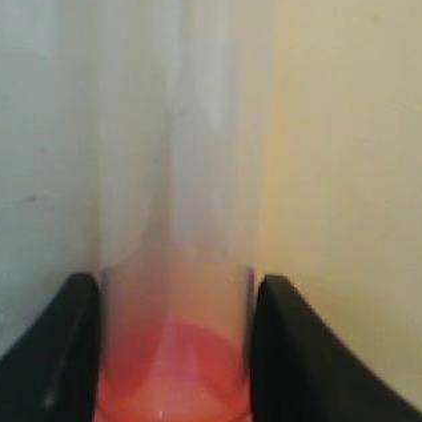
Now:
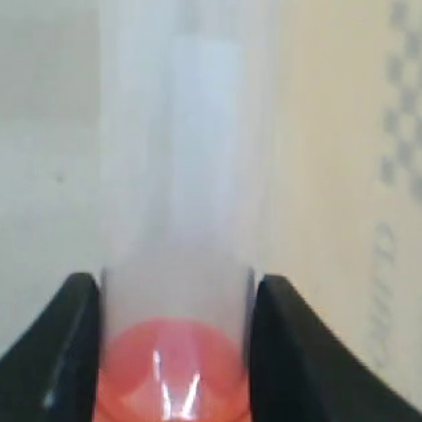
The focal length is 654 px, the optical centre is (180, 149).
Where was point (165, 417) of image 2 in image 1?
moved
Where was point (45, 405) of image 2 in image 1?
on the gripper
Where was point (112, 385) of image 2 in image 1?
moved
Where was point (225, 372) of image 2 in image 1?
moved
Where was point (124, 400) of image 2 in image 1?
moved
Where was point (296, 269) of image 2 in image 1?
hidden
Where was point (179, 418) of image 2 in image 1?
moved
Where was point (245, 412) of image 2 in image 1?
moved
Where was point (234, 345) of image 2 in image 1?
moved
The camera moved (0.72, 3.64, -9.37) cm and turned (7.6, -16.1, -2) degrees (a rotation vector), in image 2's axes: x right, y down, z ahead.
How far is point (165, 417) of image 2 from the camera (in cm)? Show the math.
Same point in image 1: it moved, so can't triangulate
Depth ≈ 11.1 cm
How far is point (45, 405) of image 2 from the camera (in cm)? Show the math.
Same point in image 1: it moves with the camera, so can't triangulate
Depth ≈ 7.5 cm
